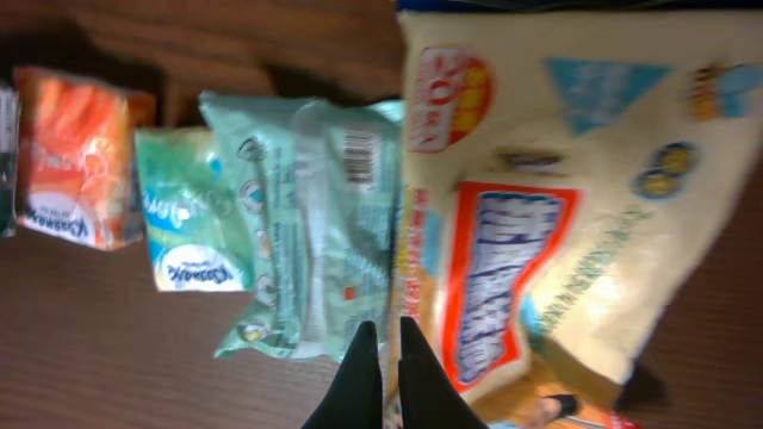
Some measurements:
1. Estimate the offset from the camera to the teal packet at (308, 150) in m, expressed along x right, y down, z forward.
(-0.026, -0.023, 0.145)
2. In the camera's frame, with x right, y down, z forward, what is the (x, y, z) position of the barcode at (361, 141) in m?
(-0.007, -0.029, 0.159)
